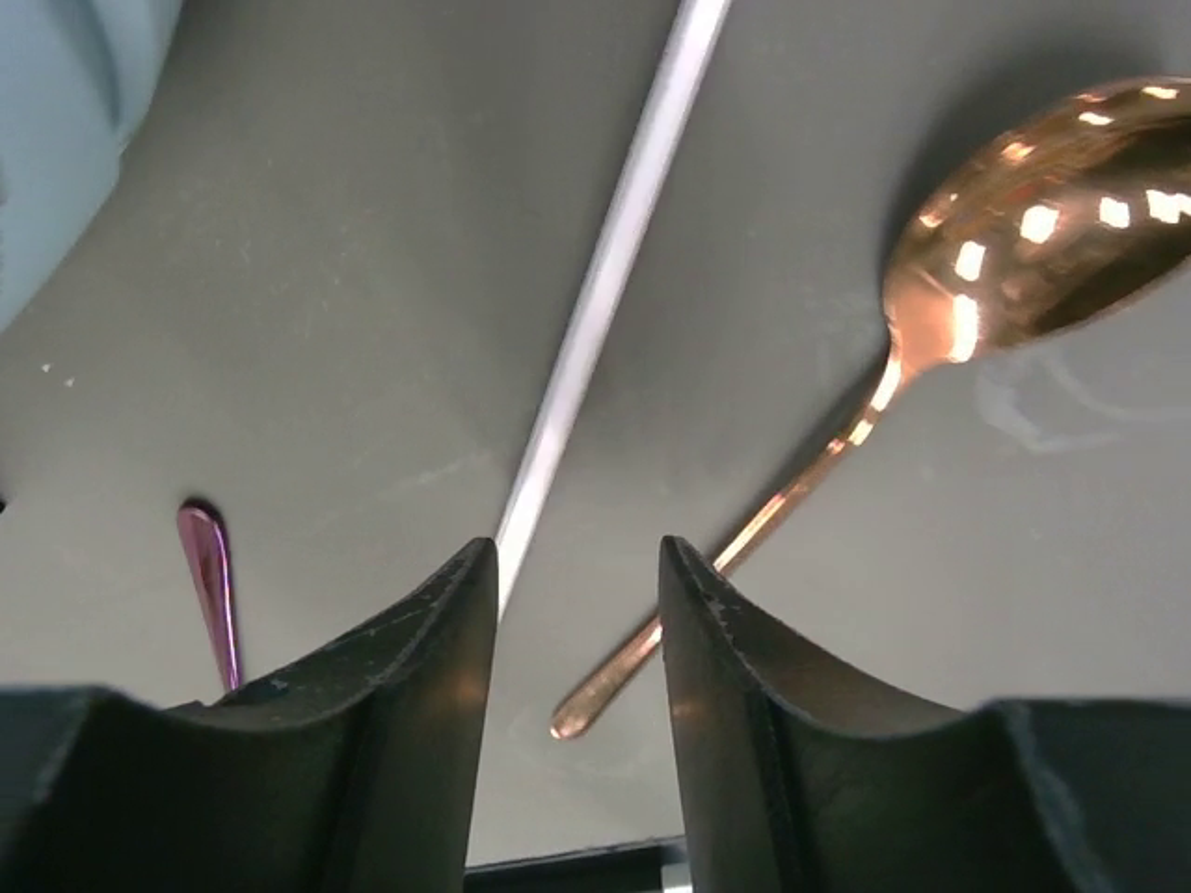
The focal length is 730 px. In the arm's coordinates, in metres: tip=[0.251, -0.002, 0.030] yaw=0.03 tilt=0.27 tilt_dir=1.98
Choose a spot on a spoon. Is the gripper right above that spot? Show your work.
Spoon: at (1015, 214)
Spot straight below the gripper: (587, 492)
Gap right in the image ~ 0.064 m
Gap up in the image ~ 0.071 m
Image right, in the arm's axes = (cos(yaw), sin(yaw)) = (cos(0.03), sin(0.03)) = (1.000, 0.030)
Image up, in the arm's axes = (-sin(yaw), cos(yaw)) = (-0.030, 1.000)
Move = gap right * image right + gap up * image up = 0.064 * (1.000, 0.030) + 0.071 * (-0.030, 1.000) = (0.062, 0.073) m
Target = tip + move = (0.251, -0.002) + (0.062, 0.073) = (0.313, 0.071) m
Distance to move = sqrt(0.062**2 + 0.073**2) = 0.096 m
Lined up (within 0.02 m)? 0.096 >= 0.02, so no
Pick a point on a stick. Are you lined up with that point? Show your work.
Stick: at (615, 279)
Spot straight below the gripper: (587, 492)
Gap right in the image ~ 0.005 m
Gap up in the image ~ 0.052 m
Image right, in the arm's axes = (cos(yaw), sin(yaw)) = (cos(0.03), sin(0.03)) = (1.000, 0.030)
Image up, in the arm's axes = (-sin(yaw), cos(yaw)) = (-0.030, 1.000)
Move = gap right * image right + gap up * image up = 0.005 * (1.000, 0.030) + 0.052 * (-0.030, 1.000) = (0.003, 0.052) m
Target = tip + move = (0.251, -0.002) + (0.003, 0.052) = (0.254, 0.050) m
Distance to move = sqrt(0.003**2 + 0.052**2) = 0.052 m
Lined up (within 0.02 m)? 0.052 >= 0.02, so no
